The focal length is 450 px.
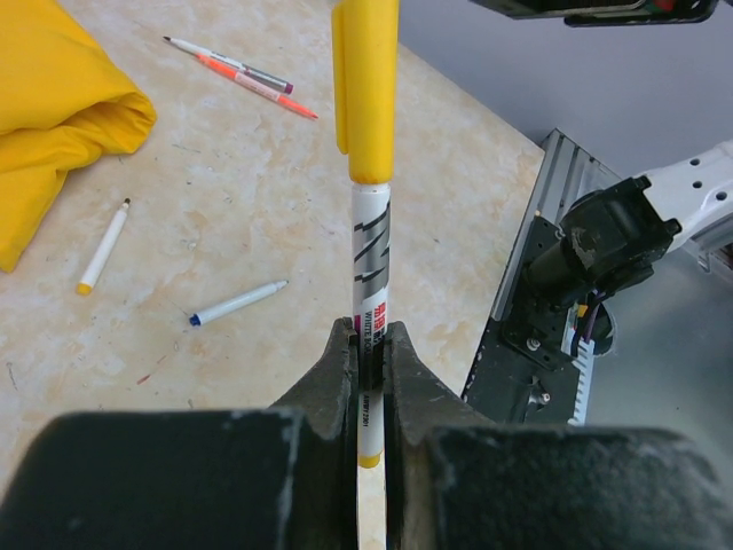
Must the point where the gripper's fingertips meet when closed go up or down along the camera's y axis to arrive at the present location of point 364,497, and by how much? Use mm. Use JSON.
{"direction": "down", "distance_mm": 143}

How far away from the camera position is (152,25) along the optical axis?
0.46m

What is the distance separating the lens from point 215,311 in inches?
13.34

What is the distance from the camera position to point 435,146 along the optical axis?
0.56m

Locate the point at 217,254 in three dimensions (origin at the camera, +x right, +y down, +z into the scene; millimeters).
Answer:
(-128, -17, 368)

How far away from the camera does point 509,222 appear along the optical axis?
543mm

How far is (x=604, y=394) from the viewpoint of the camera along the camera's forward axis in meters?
0.47

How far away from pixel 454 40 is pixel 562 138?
8.80 inches

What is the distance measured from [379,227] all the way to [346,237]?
32.1 centimetres

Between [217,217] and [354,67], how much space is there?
1.041ft

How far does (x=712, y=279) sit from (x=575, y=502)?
0.82m

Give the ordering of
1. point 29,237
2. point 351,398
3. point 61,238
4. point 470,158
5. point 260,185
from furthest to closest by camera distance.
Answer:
point 470,158 → point 260,185 → point 61,238 → point 29,237 → point 351,398

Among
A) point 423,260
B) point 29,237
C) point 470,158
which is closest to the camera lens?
point 29,237

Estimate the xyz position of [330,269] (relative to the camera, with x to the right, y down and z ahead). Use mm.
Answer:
(-38, -5, 407)

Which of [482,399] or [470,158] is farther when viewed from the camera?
[470,158]

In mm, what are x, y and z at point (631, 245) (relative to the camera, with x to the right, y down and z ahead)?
(219, -25, 375)

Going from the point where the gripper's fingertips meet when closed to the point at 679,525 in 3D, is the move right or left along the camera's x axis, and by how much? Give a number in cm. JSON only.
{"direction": "right", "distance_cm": 2.0}

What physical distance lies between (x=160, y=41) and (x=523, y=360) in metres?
0.49

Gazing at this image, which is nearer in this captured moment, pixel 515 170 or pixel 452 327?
pixel 452 327

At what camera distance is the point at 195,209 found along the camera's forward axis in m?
0.38

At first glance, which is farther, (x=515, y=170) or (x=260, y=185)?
(x=515, y=170)

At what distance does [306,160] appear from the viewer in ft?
1.50

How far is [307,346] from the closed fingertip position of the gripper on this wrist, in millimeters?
224

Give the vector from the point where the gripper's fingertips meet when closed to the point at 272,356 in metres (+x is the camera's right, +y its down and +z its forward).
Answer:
(-0.079, 0.044, 0.198)

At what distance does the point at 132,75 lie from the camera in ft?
1.37

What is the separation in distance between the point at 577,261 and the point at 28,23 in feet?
1.63

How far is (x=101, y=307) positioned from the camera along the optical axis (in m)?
0.31
